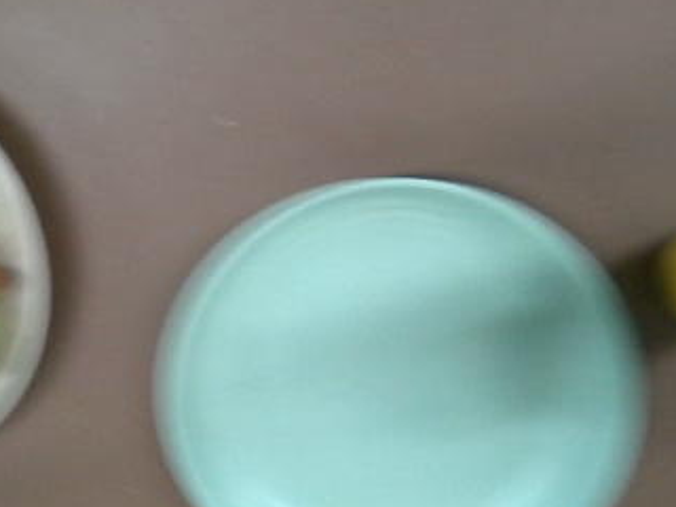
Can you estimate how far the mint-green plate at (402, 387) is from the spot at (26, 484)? about 19.5 cm
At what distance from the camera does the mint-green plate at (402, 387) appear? about 37.5 cm
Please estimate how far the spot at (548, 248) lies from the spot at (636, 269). about 5.0 cm
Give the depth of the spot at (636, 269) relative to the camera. about 37.1 cm
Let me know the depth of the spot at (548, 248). about 34.6 cm
